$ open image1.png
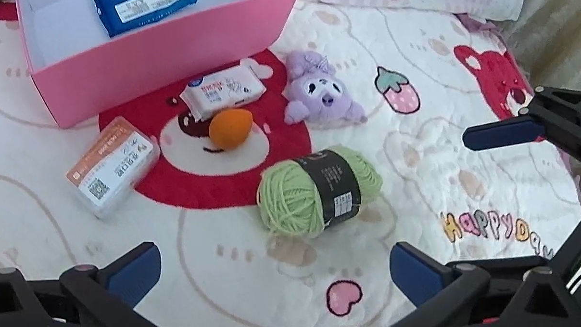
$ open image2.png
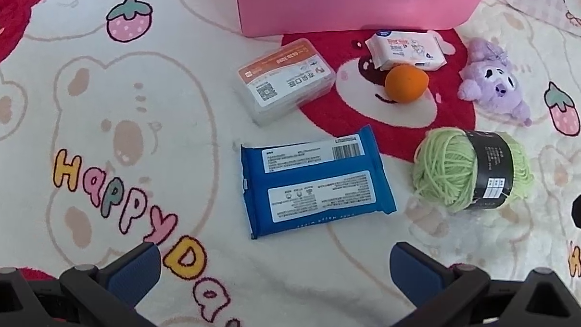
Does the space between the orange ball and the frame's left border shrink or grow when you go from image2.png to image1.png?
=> Shrink.
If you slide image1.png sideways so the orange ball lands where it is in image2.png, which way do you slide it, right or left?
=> Right.
